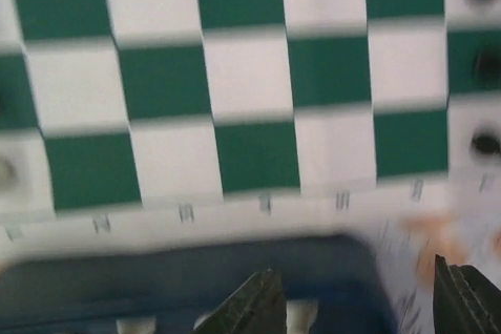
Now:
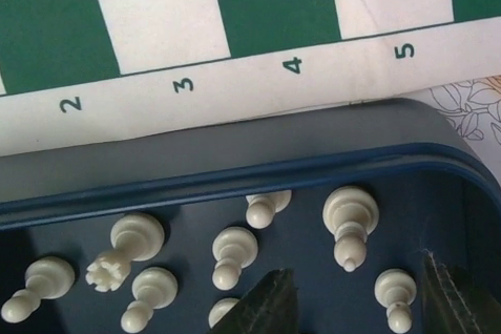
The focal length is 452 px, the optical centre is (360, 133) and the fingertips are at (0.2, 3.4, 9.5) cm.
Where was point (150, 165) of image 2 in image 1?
[153, 280]
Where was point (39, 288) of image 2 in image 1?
out of view
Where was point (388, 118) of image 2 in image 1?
[329, 253]
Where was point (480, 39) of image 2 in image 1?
[394, 194]
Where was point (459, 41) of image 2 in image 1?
[380, 195]
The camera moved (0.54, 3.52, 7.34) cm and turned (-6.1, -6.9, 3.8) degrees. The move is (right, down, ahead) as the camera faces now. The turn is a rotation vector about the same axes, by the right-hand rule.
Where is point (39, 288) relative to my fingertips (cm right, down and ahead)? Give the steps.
Same point in image 1: out of view, so can't triangulate
Estimated depth ≈ 15.6 cm
Right of the camera = (x − centre x) × depth / focal length = (39 − 360) × 15.6 / 452 = -11.1 cm
Down from the camera = (y − centre y) × depth / focal length = (288 − 133) × 15.6 / 452 = 5.3 cm
From the fingertips = (right, down, depth) − fingertips = (-11.1, 5.3, 15.6) − (0.2, 3.4, 9.5) = (-11.3, 1.9, 6.1) cm
If I closed now, would that point be between the fingertips? no
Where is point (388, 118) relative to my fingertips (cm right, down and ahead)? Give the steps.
Same point in image 1: (329, 253)
Lens distortion: small
With the camera's turn undone = (329, 253) rotated by (6.1, 6.9, -3.8) degrees = (390, 203)
Disparity in y = 203 − 118 = 85 px
Pixels from centre = 203 − 133 = 70 px
Depth = (focal length × move down − pixels from centre × move ahead) / disparity = (452 × 3.52 − 70 × 7.34) / 85 = (1591.04 − 513.8) / 85 = 1077.24 / 85 = 12.7 cm
Right of the camera = (x − centre x) × depth / focal length = (388 − 360) × 12.7 / 452 = 0.8 cm
Down from the camera = (y − centre y) × depth / focal length = (118 − 133) × 12.7 / 452 = -0.4 cm
From the fingertips = (right, down, depth) − fingertips = (0.8, -0.4, 12.7) − (0.2, 3.4, 9.5) = (0.6, -3.8, 3.2) cm
If I closed now, would that point be between the fingertips? no
